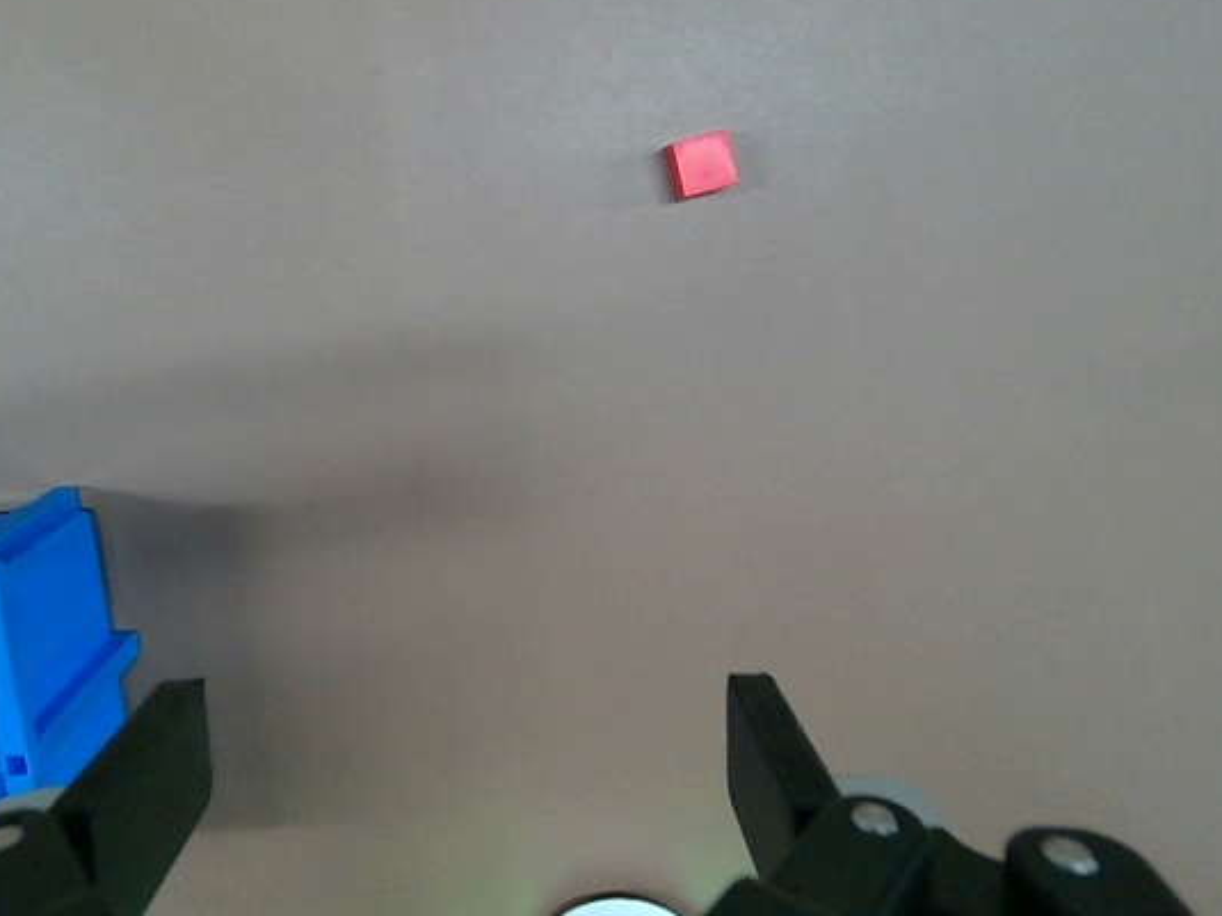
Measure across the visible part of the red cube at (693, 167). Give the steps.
Actual size ≈ 4.0 cm
Edges: (671, 173), (733, 158)
Apparent size = √((733 - 671)² + (173 - 158)²) = 64 px
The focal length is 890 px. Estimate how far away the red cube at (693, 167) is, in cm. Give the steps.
Depth = focal length × actual size / apparent size = 890 × 4.0 / 64 = 55.6 cm
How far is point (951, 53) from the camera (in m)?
0.57
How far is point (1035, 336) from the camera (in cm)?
60.2
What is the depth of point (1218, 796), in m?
0.67
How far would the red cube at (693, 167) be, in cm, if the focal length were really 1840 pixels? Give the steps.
Depth = focal length × actual size / apparent size = 1840 × 4.0 / 64 = 115.0 cm
